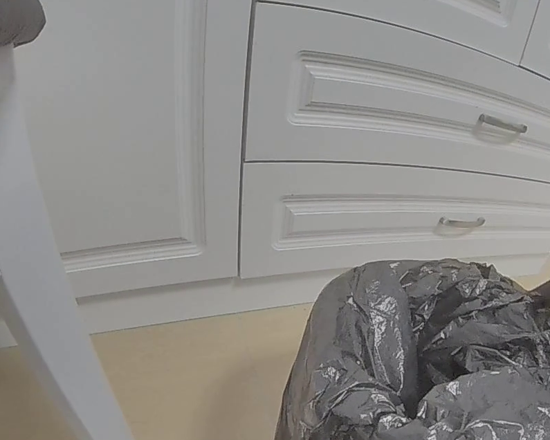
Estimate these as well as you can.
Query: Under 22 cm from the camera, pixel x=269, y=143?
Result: nope
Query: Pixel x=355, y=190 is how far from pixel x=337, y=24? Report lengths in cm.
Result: around 22.3 cm
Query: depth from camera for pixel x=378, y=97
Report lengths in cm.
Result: around 45.8 cm
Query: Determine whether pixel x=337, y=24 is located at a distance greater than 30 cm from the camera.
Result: yep
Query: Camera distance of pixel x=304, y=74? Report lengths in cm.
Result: around 42.3 cm
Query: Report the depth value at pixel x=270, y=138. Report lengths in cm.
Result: around 44.9 cm
